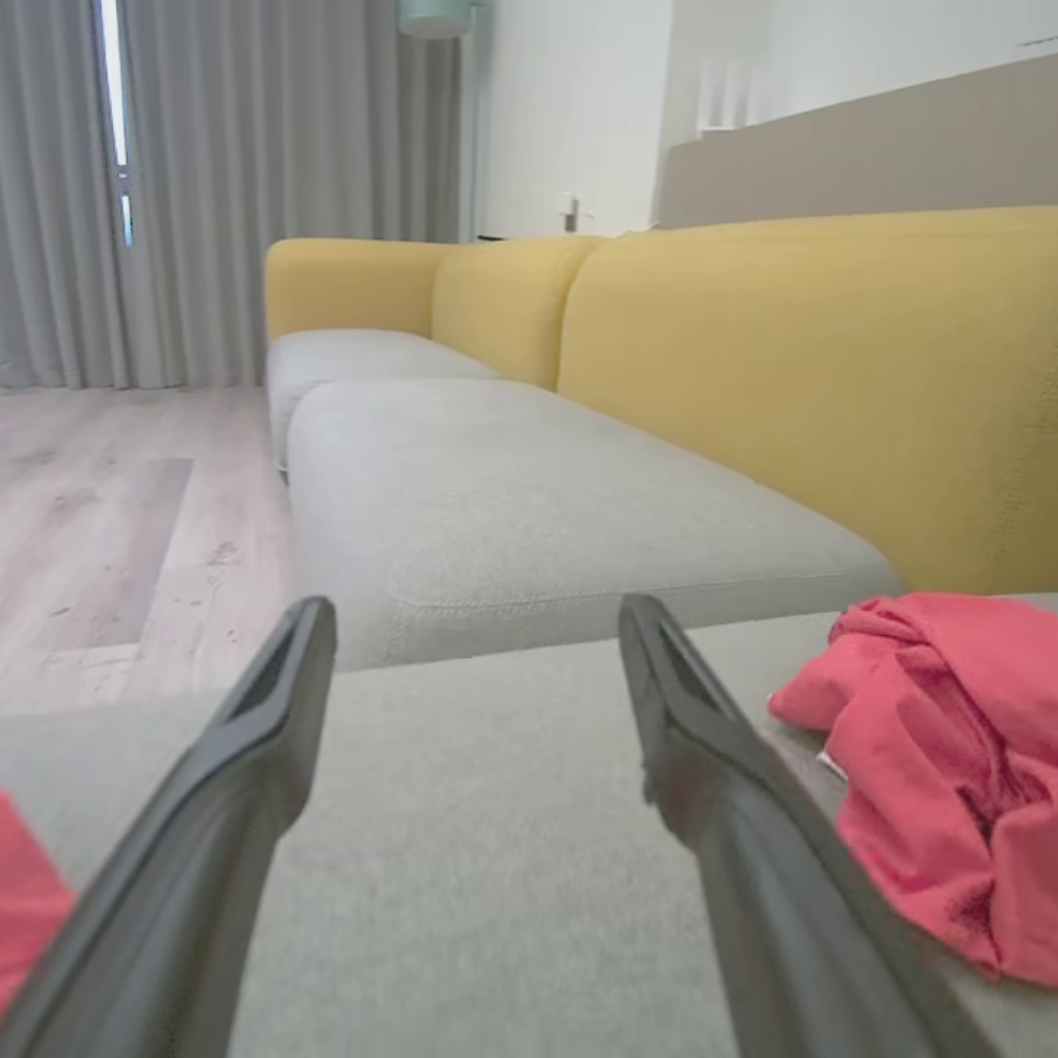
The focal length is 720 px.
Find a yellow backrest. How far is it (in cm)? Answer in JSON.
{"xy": [964, 372], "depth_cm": 68.9}
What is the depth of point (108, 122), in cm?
288.9
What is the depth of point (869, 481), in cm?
79.9
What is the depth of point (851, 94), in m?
1.480
